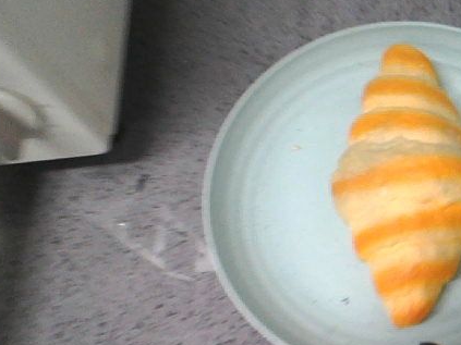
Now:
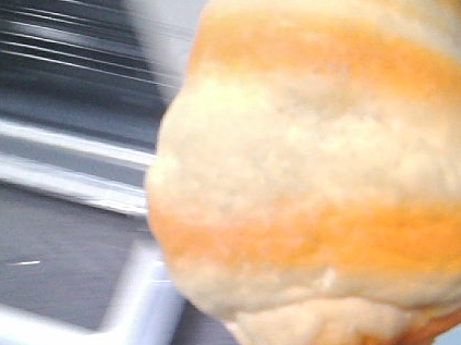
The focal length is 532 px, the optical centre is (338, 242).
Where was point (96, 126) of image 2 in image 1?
out of view
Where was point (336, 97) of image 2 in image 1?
moved
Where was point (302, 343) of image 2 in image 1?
moved
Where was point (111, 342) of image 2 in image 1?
out of view
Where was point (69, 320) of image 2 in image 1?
out of view
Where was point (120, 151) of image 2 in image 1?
out of view
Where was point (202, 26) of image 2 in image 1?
moved
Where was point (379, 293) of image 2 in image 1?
moved
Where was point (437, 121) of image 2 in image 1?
moved
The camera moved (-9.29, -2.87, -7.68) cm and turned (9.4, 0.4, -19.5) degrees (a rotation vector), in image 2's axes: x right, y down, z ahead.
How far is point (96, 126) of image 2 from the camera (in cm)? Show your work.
Same point in image 1: out of view, so can't triangulate
Estimated depth ~ 39.9 cm
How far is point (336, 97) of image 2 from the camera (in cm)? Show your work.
Same point in image 1: it moved, so can't triangulate
Estimated depth ~ 8.9 cm
